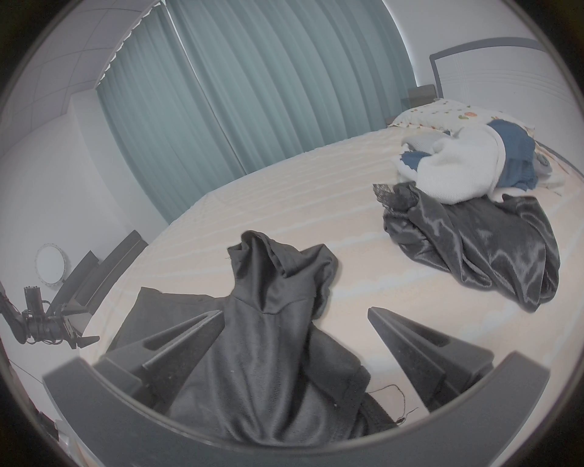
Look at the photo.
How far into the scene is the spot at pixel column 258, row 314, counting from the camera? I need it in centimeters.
16.3 cm.
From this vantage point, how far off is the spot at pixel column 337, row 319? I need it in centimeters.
13.8 cm.
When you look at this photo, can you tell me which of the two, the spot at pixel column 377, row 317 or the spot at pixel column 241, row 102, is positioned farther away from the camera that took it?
The spot at pixel column 241, row 102.
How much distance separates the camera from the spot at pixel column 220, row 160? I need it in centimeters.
140.1 cm.
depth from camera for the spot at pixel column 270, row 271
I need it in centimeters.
19.9 cm.
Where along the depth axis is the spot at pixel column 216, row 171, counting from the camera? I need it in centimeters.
148.0 cm.
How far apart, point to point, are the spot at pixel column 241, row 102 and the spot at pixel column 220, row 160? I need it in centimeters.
57.9 cm.
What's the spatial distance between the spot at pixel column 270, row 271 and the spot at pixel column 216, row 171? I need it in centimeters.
164.2 cm.
